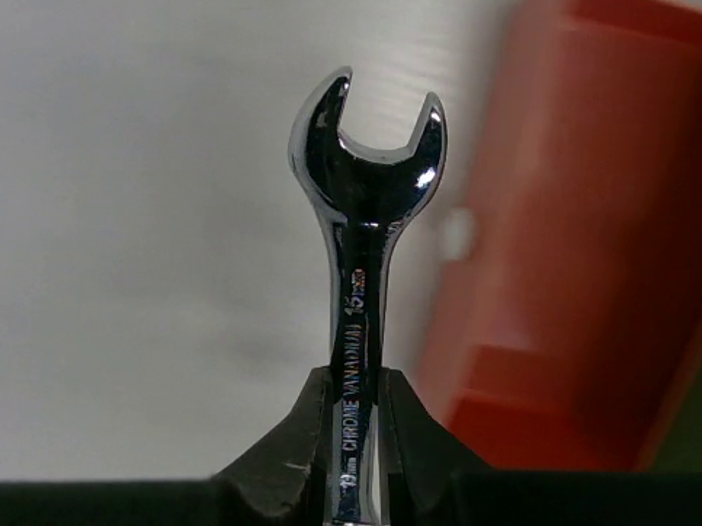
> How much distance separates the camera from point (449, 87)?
Close to 24.3 cm.
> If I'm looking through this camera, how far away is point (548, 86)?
Somewhere near 24.3 cm.
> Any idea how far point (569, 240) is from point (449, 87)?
Roughly 9.0 cm in a straight line.
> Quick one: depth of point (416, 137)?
I'd say 12.1 cm.
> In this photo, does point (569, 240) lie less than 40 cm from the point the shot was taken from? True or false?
True.
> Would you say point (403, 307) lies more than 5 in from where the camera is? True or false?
True.
